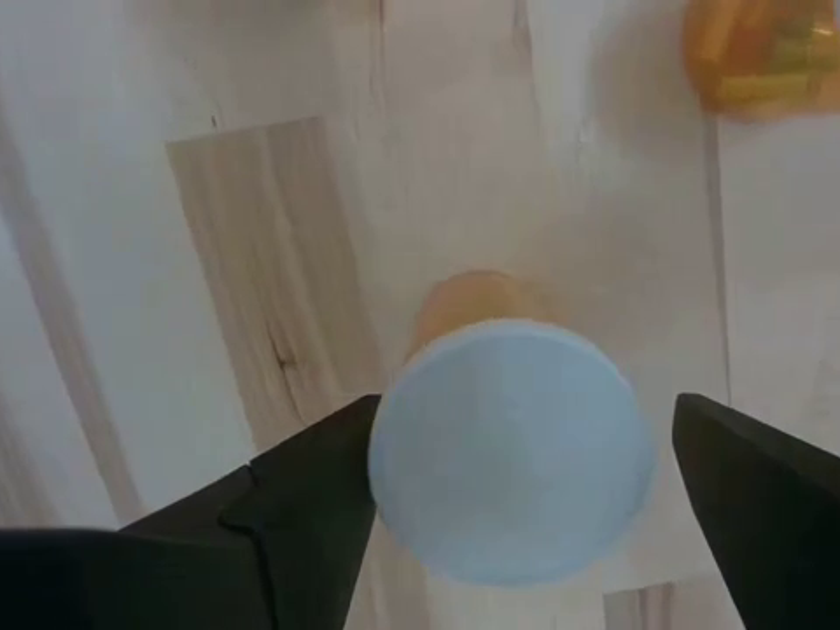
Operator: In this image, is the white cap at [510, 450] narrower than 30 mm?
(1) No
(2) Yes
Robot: 1
